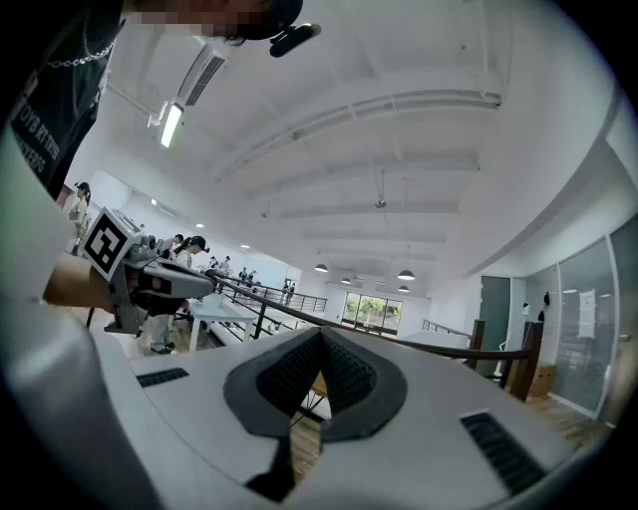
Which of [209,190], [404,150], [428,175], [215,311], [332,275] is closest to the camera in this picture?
[215,311]

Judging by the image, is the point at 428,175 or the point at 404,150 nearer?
the point at 404,150

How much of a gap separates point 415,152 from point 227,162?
404.7 centimetres

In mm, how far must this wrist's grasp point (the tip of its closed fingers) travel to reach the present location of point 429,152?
3241

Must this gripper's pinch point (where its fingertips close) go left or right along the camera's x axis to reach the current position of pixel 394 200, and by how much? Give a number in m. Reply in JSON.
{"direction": "right", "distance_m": 1.943}

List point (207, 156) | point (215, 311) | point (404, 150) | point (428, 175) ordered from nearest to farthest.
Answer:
point (215, 311) < point (404, 150) < point (428, 175) < point (207, 156)

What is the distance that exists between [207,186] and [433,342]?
719.4cm

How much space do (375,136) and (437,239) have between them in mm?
4083

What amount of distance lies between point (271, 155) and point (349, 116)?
1.98m

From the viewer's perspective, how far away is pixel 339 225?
5.66 metres

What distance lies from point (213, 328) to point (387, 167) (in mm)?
4656

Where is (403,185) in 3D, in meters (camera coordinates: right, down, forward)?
(1.884, -1.565, 2.975)

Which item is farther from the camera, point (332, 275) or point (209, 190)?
point (332, 275)

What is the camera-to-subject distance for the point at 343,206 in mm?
4508

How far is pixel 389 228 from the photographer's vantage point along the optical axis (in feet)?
16.11

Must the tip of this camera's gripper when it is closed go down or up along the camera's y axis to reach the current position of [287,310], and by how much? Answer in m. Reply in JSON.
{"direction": "down", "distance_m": 0.662}

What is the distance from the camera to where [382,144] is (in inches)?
86.29

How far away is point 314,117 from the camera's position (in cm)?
180.7

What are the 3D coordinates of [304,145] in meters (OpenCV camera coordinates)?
(-0.300, -2.119, 2.540)

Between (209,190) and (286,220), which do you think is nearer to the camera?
(209,190)

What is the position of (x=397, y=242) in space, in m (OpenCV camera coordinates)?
(2.958, -0.469, 5.375)

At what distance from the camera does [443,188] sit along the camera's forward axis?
2.62 metres

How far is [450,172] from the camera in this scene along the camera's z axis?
216.9cm

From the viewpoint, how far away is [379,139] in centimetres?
211.2

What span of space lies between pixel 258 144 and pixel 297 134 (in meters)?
0.87

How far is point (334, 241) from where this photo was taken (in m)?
6.72

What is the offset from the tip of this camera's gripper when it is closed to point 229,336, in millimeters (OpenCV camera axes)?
(-1664, 1459, 2237)
